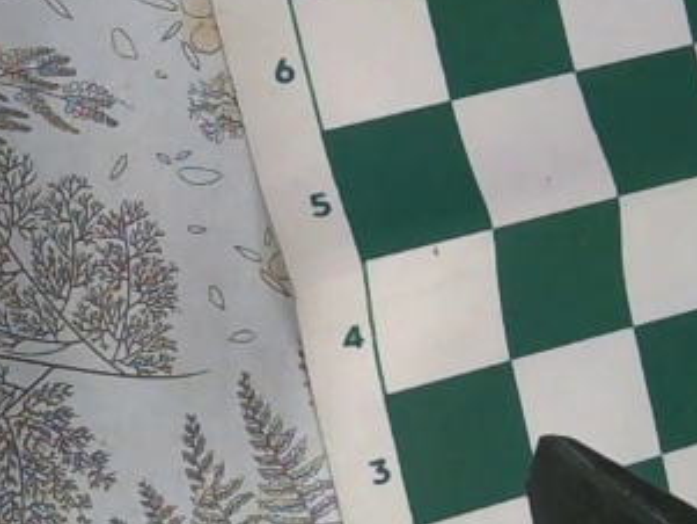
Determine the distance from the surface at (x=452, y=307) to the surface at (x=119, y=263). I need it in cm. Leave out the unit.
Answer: 9.0
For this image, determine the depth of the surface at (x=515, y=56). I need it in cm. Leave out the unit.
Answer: 28.1
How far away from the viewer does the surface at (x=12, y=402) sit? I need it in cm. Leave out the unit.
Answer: 24.6
